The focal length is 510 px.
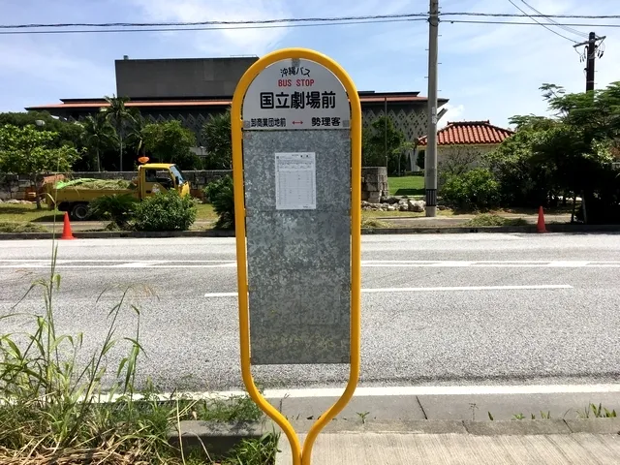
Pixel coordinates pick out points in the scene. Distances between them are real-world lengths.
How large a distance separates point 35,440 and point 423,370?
2.90 metres

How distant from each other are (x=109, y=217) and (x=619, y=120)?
14737 mm

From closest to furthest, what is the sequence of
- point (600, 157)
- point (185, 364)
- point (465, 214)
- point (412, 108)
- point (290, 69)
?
point (290, 69) → point (185, 364) → point (600, 157) → point (465, 214) → point (412, 108)

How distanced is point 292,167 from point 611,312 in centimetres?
506

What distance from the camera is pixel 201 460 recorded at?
104 inches

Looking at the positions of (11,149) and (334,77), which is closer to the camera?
(334,77)

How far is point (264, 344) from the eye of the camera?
2496 mm

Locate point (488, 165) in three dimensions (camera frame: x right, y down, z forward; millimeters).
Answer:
(7030, -2648, 20031)

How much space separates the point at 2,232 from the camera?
1435cm

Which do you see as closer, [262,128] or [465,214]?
[262,128]

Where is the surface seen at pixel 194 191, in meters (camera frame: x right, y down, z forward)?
(-5.00, -1.78, 22.00)

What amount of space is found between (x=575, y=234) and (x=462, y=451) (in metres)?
12.1

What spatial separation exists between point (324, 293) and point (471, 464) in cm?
120

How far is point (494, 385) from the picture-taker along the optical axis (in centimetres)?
399

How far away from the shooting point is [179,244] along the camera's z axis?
483 inches

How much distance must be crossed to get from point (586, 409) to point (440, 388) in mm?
994

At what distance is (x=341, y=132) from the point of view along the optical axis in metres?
2.33

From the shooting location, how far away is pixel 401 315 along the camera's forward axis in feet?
19.2

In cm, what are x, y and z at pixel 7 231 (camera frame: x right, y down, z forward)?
(-854, -4, 1436)

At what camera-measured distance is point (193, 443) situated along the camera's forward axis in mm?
2730

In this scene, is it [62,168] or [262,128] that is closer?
[262,128]

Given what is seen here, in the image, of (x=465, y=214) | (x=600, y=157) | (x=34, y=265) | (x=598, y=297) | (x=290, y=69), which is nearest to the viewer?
(x=290, y=69)

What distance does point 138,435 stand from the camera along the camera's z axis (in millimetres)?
2652
